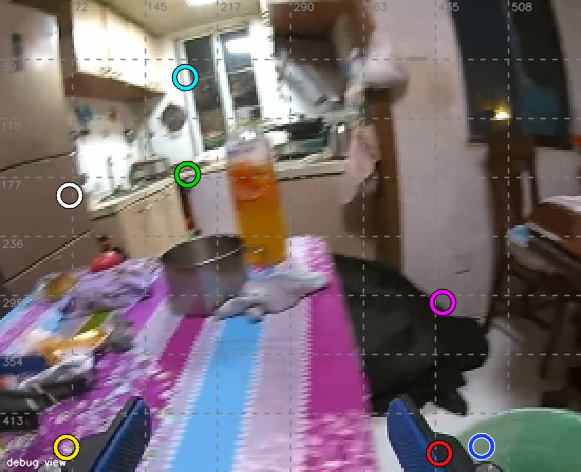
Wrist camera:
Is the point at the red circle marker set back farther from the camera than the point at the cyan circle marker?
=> Nope
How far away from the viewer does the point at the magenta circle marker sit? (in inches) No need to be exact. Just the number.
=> 63
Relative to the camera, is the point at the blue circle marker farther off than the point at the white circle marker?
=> Nope
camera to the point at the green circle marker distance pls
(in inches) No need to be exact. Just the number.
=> 120
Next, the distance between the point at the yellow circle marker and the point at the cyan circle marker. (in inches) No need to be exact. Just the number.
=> 147
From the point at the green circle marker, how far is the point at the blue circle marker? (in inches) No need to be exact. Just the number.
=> 122
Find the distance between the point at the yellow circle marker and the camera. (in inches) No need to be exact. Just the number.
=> 10
